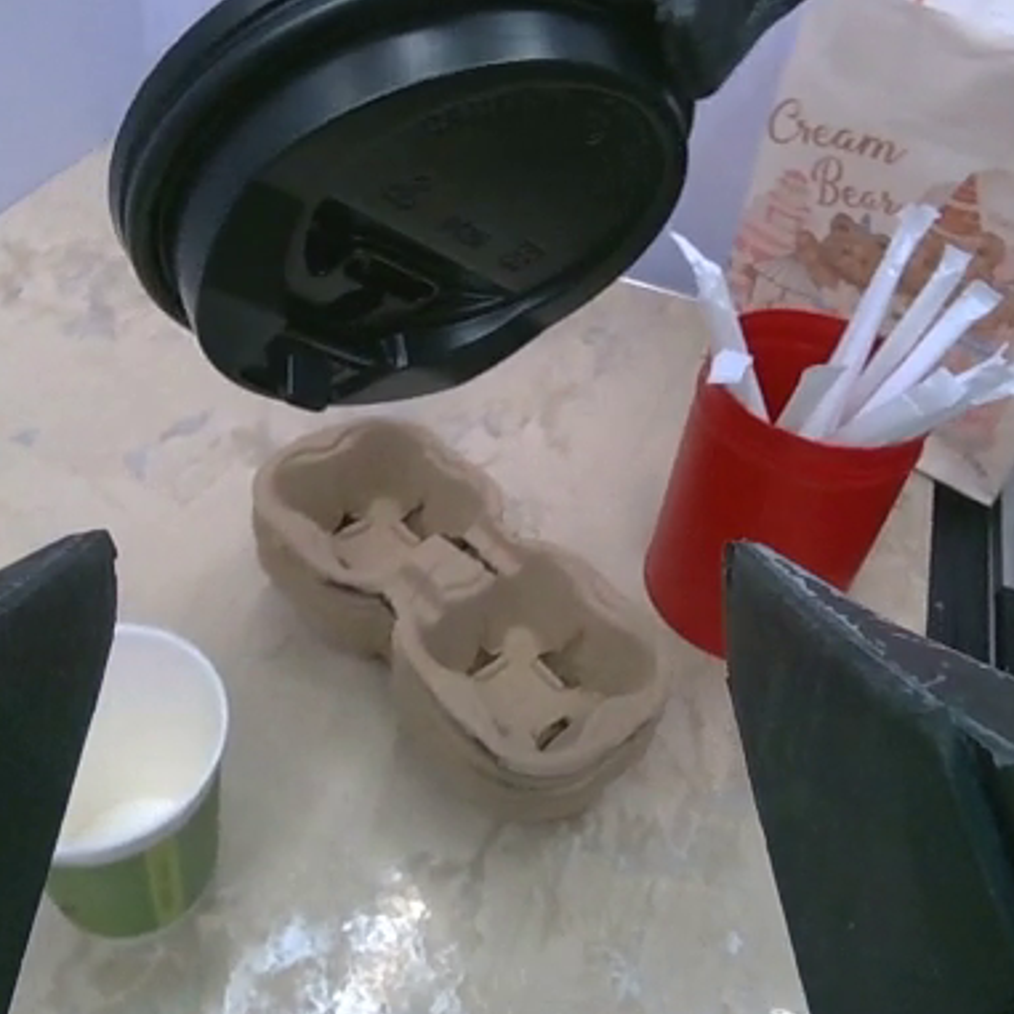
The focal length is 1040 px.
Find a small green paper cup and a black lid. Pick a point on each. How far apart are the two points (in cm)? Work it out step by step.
Small green paper cup: pixel (139, 839), depth: about 33.3 cm
Black lid: pixel (411, 147), depth: about 13.5 cm
Difference across the image: about 20.1 cm
Depth difference = 33.3 - 13.5 = 19.8 cm
Total distance = sqrt(difference across the image^2 + depth difference^2) = sqrt(20.1^2 + 19.8^2) = 28.2 cm
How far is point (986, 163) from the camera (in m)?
0.54
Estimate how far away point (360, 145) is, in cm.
13.1
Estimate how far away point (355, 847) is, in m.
0.45
